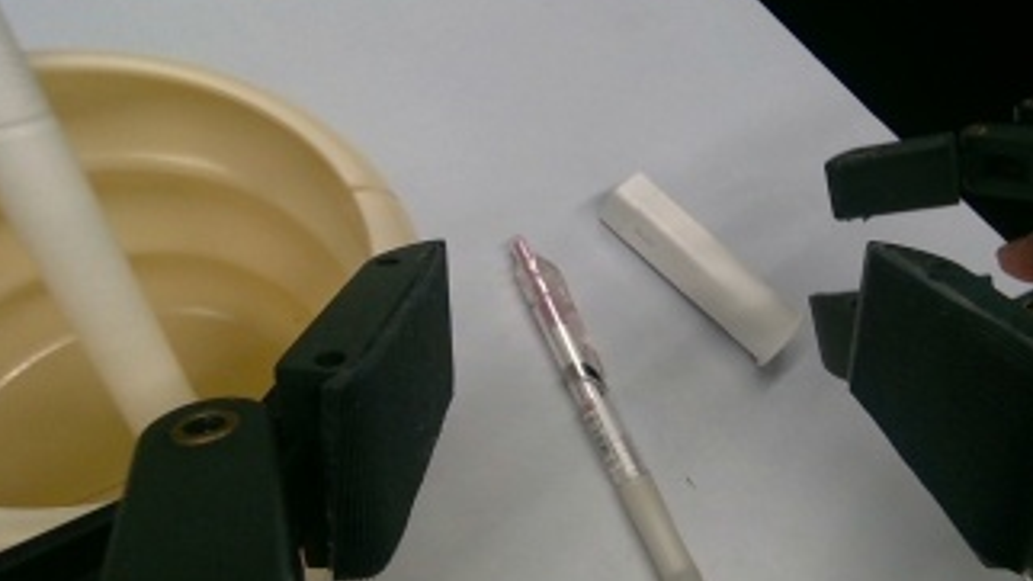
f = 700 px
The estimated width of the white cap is 2.5 centimetres.
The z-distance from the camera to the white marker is 11.0 centimetres.
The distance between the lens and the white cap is 26.7 centimetres.
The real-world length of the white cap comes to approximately 8.8 centimetres.
